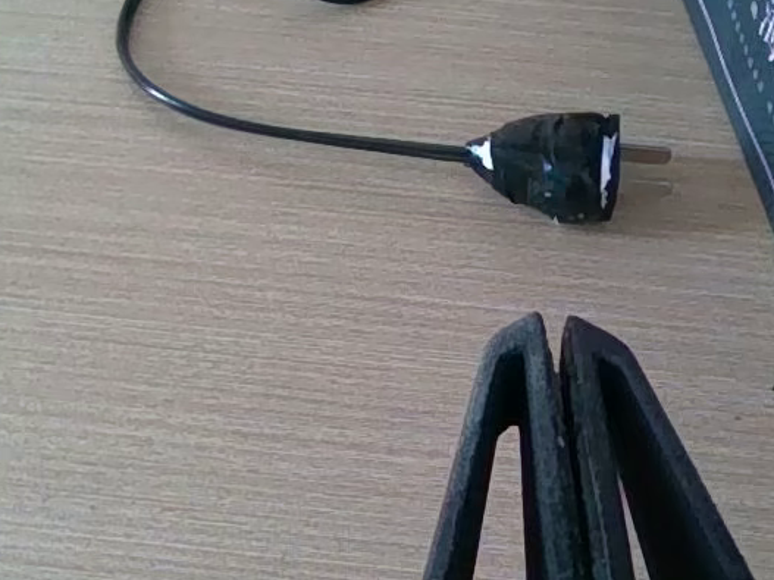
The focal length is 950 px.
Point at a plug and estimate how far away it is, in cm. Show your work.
Location: (552, 154)
Endpoints: (568, 113), (568, 222)
Size in pixels = 222 - 113 = 109 px
Real size: about 2.9 cm
Depth = focal length * real size / size in pixels = 950 * 2.9 / 109 = 25.3 cm
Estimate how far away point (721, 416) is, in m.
0.25
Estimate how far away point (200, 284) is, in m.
0.26
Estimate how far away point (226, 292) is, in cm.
26.1
